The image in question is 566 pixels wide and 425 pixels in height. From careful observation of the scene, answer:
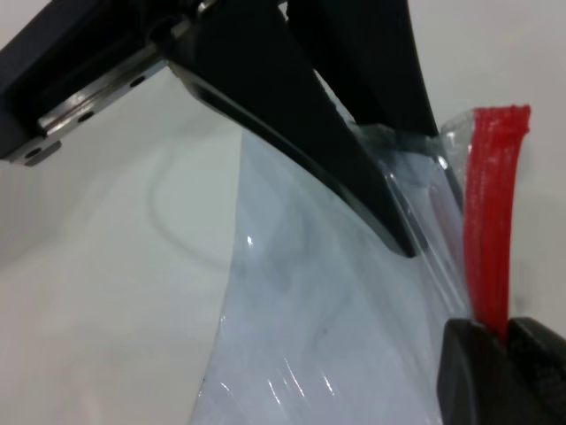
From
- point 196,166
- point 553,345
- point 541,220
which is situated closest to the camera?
point 553,345

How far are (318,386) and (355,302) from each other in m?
0.047

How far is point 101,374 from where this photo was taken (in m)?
0.325

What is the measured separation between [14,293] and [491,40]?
1.109 ft

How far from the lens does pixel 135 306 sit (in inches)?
13.02

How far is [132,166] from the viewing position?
365 mm

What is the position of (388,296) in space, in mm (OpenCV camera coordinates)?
(57, 41, 278)

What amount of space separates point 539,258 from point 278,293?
0.134m

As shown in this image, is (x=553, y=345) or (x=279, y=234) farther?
(x=279, y=234)

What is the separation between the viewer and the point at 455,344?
0.387 ft

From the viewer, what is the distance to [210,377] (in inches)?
11.83

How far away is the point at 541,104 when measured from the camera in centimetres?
28.4

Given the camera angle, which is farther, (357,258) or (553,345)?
(357,258)

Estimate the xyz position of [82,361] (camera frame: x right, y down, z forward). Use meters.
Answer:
(-0.119, 0.088, 0.332)

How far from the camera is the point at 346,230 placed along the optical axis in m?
0.296

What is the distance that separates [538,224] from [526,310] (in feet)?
0.140

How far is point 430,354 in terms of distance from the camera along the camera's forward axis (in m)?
0.262
